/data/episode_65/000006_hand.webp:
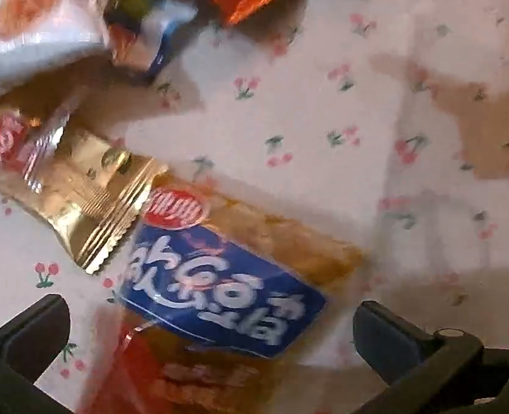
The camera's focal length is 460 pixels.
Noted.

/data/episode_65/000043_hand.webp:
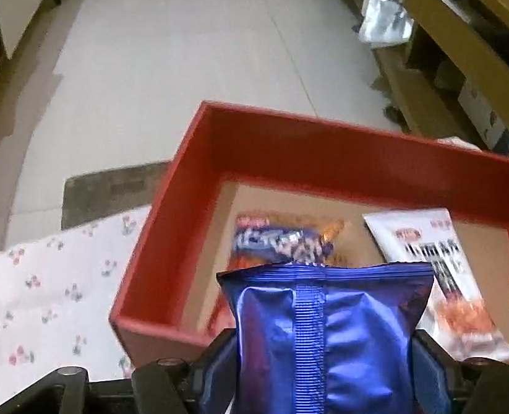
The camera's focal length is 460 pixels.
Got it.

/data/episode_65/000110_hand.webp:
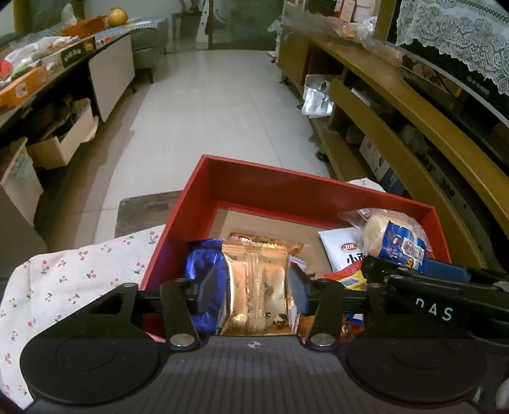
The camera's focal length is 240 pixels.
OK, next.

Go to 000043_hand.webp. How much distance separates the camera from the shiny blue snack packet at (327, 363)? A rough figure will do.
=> In camera coordinates, the shiny blue snack packet at (327, 363) has a depth of 132 mm.
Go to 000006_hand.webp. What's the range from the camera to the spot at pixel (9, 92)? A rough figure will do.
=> Looking through the camera, the spot at pixel (9, 92) is about 154 mm away.
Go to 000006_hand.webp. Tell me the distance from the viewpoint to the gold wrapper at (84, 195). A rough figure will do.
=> In camera coordinates, the gold wrapper at (84, 195) has a depth of 166 mm.
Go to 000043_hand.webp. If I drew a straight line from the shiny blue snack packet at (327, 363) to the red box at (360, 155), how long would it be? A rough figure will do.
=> The red box at (360, 155) lies at a distance from the shiny blue snack packet at (327, 363) of about 239 mm.
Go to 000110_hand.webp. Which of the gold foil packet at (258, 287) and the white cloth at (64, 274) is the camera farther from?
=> Of the gold foil packet at (258, 287) and the white cloth at (64, 274), the camera is farther from the white cloth.
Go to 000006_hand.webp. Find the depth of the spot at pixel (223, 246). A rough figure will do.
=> The camera sees the spot at pixel (223, 246) at a depth of 136 mm.
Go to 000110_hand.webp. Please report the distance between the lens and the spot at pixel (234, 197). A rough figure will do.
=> The spot at pixel (234, 197) lies at roughly 283 mm from the camera.
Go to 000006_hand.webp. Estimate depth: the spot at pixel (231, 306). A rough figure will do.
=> In camera coordinates, the spot at pixel (231, 306) has a depth of 130 mm.
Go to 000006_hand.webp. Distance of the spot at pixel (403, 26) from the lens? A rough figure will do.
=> The distance between the lens and the spot at pixel (403, 26) is 208 mm.
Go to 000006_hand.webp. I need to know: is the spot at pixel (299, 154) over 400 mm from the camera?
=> no
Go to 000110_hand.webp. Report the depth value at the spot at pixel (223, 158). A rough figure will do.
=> The distance between the camera and the spot at pixel (223, 158) comes out to 244 mm.
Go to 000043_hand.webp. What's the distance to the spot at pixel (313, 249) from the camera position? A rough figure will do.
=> By my estimate, the spot at pixel (313, 249) is 305 mm from the camera.
